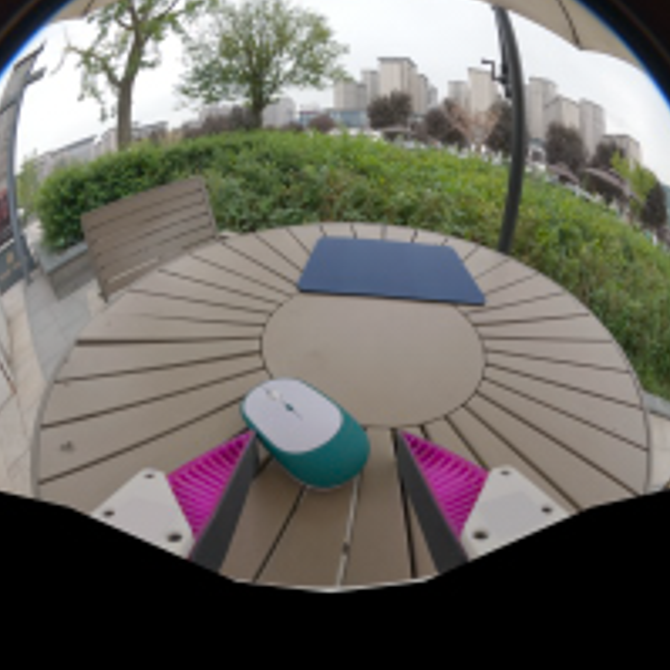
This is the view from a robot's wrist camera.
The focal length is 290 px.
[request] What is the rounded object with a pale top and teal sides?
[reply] It is a computer mouse.
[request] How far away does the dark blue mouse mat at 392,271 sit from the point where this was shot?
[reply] About 42.3 cm from the camera.
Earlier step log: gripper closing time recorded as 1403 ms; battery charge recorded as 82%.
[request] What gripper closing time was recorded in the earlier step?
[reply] 1403 ms
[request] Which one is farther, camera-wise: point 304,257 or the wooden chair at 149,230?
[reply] It's the wooden chair at 149,230.
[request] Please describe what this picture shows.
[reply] The picture shows an outdoor round slatted table holding a computer mouse and a flat dark blue object, with a gripper in the foreground and greenery, trees and tall buildings in the background.
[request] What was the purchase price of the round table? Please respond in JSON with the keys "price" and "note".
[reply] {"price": null, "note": "The purchase price of the table cannot be determined from the photo."}
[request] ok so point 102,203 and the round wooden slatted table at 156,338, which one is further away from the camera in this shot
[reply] It would be point 102,203.
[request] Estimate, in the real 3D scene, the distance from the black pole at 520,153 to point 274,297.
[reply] That's roughly 84.2 cm.
